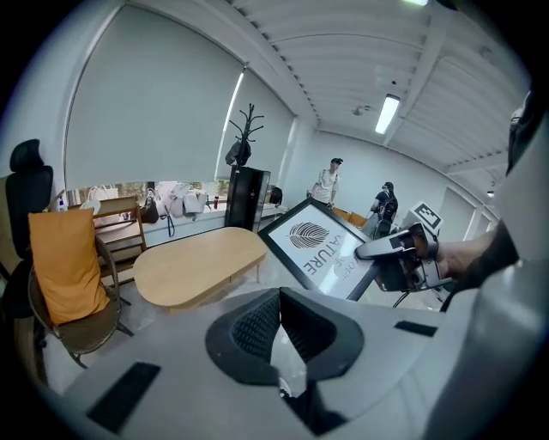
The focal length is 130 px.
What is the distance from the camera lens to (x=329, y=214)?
264 mm

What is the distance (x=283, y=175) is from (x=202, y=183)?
6.469 feet

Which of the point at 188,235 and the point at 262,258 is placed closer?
the point at 262,258

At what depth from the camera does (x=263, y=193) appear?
5.587 ft

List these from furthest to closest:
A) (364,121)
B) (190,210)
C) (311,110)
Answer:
(311,110) > (364,121) > (190,210)

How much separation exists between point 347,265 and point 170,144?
174.7 cm

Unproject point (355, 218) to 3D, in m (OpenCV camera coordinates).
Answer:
(2.100, -0.079, 3.169)

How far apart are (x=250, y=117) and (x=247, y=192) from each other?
34.70 inches

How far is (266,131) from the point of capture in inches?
82.77

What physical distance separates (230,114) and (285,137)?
1.551m

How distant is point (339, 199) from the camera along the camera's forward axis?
3.450m

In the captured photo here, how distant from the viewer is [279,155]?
2.747 metres

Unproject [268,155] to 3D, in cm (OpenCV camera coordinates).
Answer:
(-18.2, -133.7, 243.2)

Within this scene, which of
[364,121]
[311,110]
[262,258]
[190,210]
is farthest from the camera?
[311,110]

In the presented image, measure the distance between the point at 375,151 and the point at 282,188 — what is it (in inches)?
110.43

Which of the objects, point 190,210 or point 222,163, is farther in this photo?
point 222,163

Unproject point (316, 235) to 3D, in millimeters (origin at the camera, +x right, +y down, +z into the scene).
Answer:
(76, 26, 240)

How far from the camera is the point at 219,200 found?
6.433ft

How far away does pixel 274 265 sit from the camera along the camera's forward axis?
1.621 m

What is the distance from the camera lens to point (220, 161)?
1658 mm

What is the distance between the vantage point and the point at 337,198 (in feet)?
11.347

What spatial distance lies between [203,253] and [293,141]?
10.050 feet

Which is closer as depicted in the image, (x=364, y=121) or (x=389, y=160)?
(x=364, y=121)
